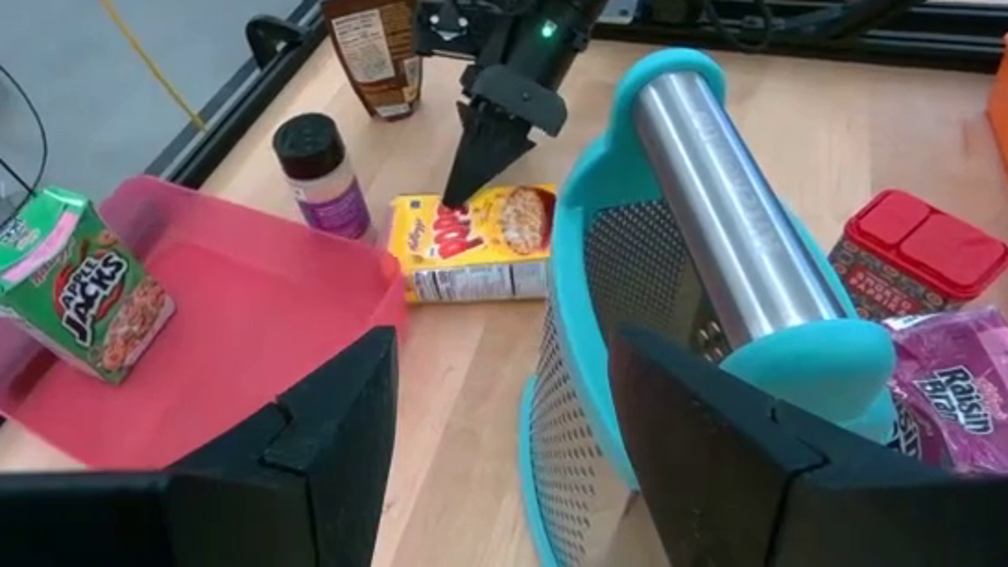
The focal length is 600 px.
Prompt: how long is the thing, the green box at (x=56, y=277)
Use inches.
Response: 4.9 inches

